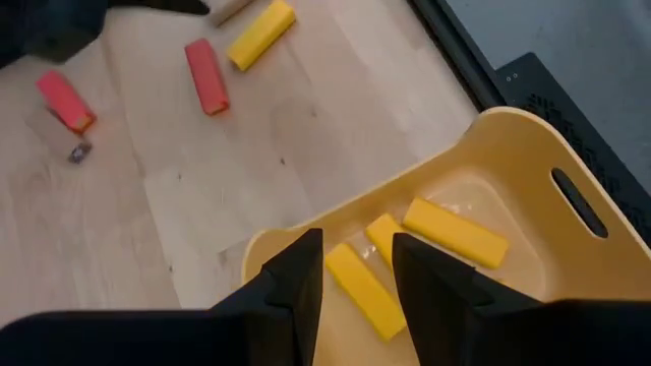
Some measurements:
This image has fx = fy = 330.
to avoid bumping into the yellow block @ (272, 23), should the gripper go left or right?
right

Along the image's horizontal axis, which side of the red block @ (201, 59) do the jaws fall on?
right

Up or down: which image direction moves the gripper toward the red block @ (201, 59)?
up

